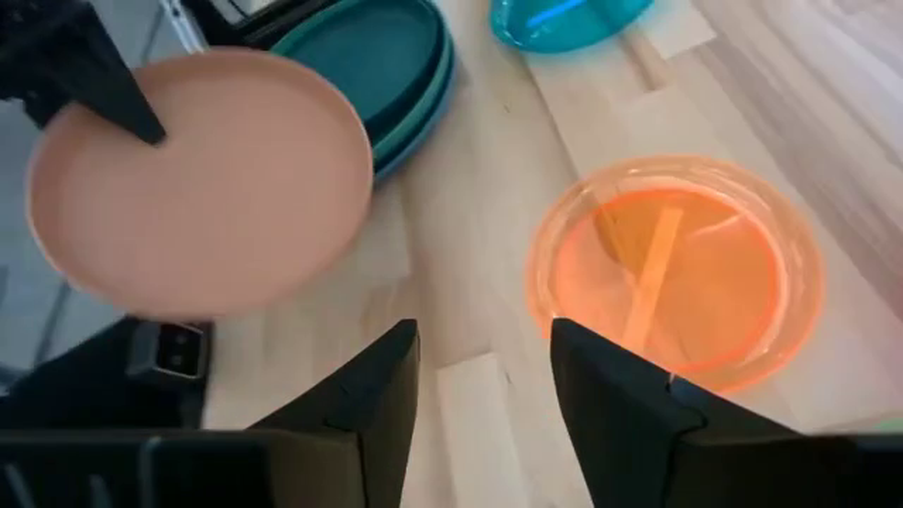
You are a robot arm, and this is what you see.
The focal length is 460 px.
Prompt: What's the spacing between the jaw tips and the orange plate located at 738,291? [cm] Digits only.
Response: 21.3

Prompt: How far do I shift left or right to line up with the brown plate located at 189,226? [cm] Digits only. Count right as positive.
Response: -16.1

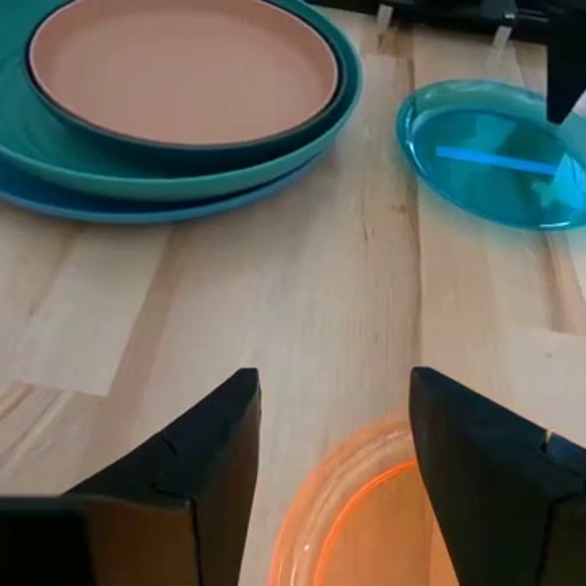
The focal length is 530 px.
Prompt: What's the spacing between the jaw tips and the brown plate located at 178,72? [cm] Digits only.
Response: 29.6

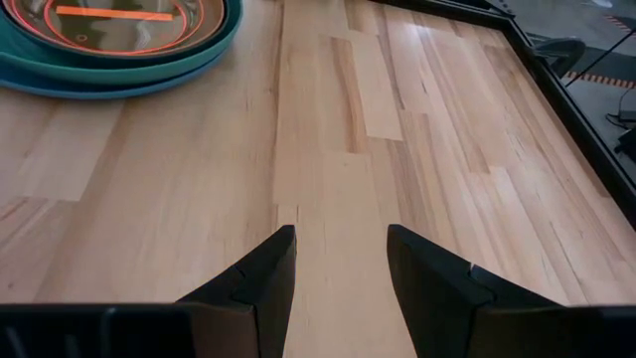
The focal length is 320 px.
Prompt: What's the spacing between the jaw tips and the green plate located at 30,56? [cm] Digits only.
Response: 32.1

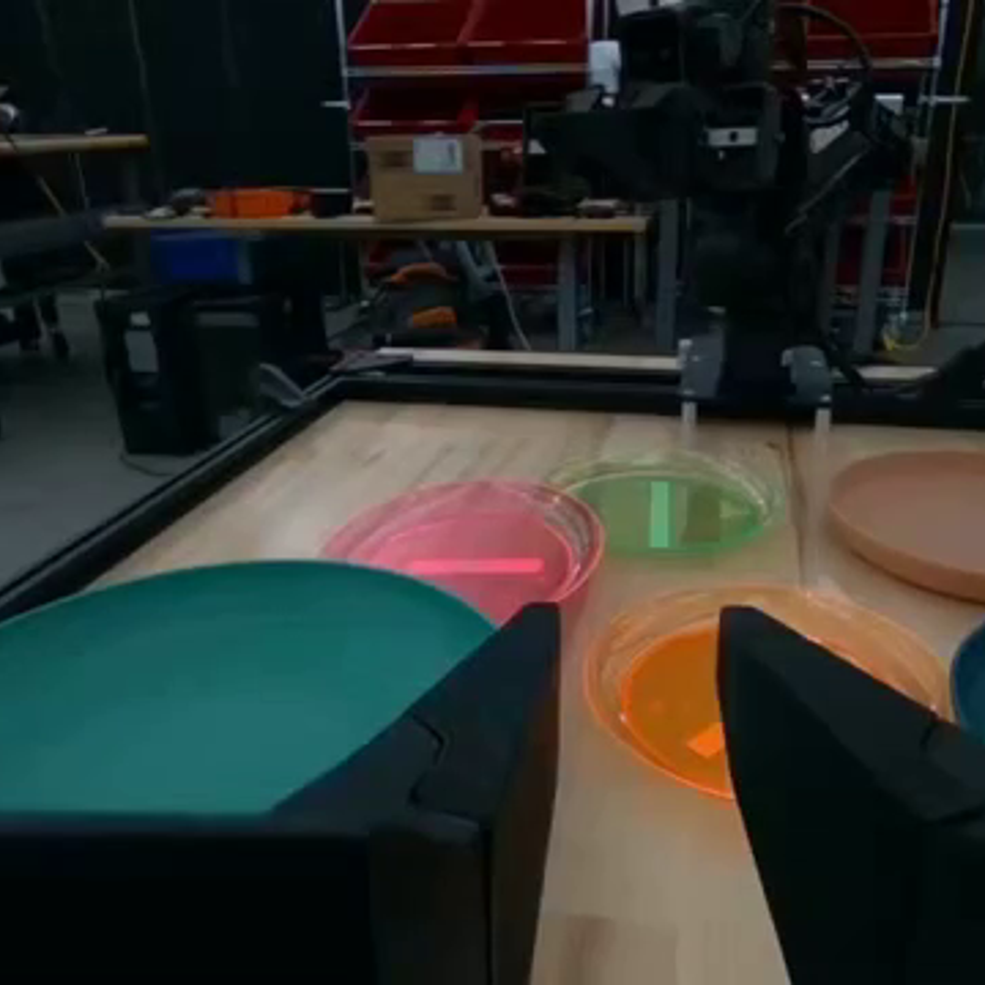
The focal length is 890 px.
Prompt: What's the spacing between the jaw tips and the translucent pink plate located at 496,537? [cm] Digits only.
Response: 43.0

